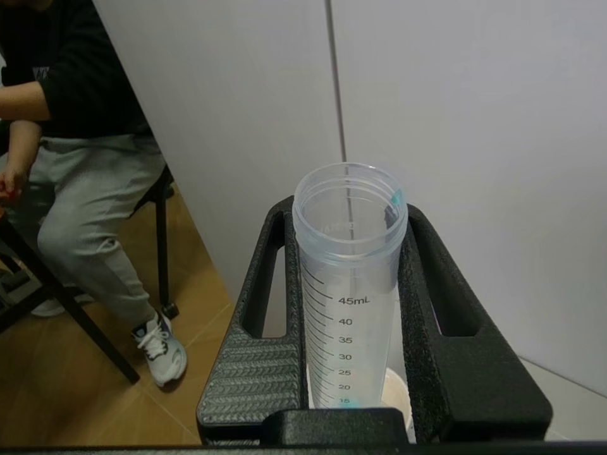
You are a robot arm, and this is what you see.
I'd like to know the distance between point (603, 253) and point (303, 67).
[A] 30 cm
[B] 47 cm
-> A
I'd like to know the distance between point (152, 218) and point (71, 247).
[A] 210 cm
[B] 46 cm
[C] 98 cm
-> C
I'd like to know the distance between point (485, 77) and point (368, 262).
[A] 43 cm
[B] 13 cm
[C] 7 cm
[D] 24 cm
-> D
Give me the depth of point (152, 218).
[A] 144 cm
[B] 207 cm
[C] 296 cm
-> B
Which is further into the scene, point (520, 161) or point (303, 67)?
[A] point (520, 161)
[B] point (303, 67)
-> B
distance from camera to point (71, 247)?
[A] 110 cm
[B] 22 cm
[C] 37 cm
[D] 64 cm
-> A
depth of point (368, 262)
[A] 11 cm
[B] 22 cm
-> A
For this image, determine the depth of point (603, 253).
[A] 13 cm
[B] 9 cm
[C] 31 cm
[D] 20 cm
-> C
